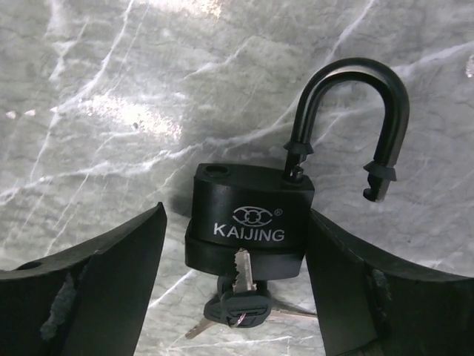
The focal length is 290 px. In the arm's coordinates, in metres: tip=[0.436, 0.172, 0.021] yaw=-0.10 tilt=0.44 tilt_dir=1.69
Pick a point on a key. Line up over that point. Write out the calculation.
Key: pixel (243, 271)
Where the gripper would land: (232, 212)
Error right in the image ≈ 0.008 m
Error up in the image ≈ -0.011 m
Image right, in the arm's axes = (cos(yaw), sin(yaw)) = (cos(-0.10), sin(-0.10)) = (0.995, -0.100)
Image up, in the arm's axes = (-sin(yaw), cos(yaw)) = (0.100, 0.995)
Move = error right × image right + error up × image up = 0.008 × (0.995, -0.100) + (-0.011) × (0.100, 0.995) = (0.007, -0.012) m
Goal = tip + move = (0.436, 0.172) + (0.007, -0.012) = (0.443, 0.160) m
Length of the move = √(0.007² + (-0.012)²) = 0.014 m
Already lined up (within 0.02 m)? 0.014 < 0.02, so yes
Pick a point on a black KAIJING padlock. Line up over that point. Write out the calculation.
Black KAIJING padlock: pixel (248, 215)
Where the gripper would land: (232, 212)
Error right in the image ≈ 0.011 m
Error up in the image ≈ 0.015 m
Image right, in the arm's axes = (cos(yaw), sin(yaw)) = (cos(-0.10), sin(-0.10)) = (0.995, -0.100)
Image up, in the arm's axes = (-sin(yaw), cos(yaw)) = (0.100, 0.995)
Move = error right × image right + error up × image up = 0.011 × (0.995, -0.100) + 0.015 × (0.100, 0.995) = (0.012, 0.014) m
Goal = tip + move = (0.436, 0.172) + (0.012, 0.014) = (0.448, 0.186) m
Length of the move = √(0.012² + 0.014²) = 0.018 m
Already lined up (within 0.02 m)? 0.018 < 0.02, so yes
